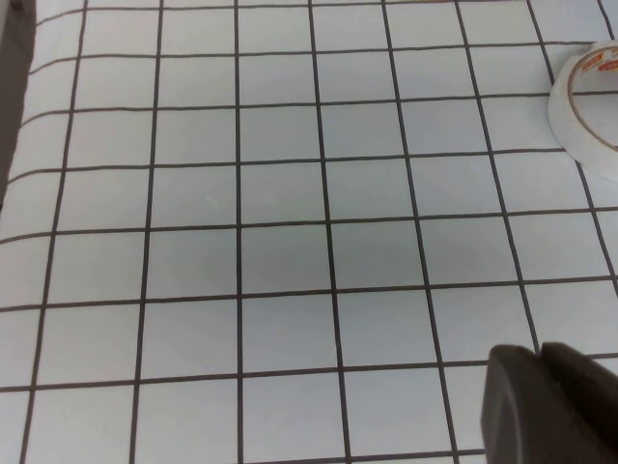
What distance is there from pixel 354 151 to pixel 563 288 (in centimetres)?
14.4

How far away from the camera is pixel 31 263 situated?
1.069ft

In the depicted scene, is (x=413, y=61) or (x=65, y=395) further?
(x=413, y=61)

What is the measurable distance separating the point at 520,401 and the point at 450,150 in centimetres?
29.5

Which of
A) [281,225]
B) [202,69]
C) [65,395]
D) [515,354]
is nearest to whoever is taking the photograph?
[515,354]

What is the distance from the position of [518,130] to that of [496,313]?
0.415ft

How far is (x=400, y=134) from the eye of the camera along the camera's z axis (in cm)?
37.3

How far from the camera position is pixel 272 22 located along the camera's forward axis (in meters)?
0.416

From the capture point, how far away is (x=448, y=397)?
0.980ft

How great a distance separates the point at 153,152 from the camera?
1.188 ft

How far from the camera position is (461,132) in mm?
374

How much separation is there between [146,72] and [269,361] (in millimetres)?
213

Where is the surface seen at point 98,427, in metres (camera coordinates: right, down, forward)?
(-0.103, 0.092, 0.288)

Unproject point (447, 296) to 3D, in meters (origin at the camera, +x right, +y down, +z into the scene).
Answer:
(0.075, 0.032, 0.323)

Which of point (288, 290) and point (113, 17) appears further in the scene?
point (113, 17)

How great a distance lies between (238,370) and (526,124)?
0.778ft

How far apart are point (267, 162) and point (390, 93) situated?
97 mm

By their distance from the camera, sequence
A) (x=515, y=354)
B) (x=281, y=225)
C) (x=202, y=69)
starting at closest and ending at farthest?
(x=515, y=354) < (x=281, y=225) < (x=202, y=69)

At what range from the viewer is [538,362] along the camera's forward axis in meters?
0.102

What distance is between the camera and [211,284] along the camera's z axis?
1.058 ft

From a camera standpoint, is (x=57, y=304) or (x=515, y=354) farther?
(x=57, y=304)

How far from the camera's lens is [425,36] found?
1.354 ft

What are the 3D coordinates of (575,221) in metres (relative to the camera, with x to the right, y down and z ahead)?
(0.155, -0.010, 0.346)
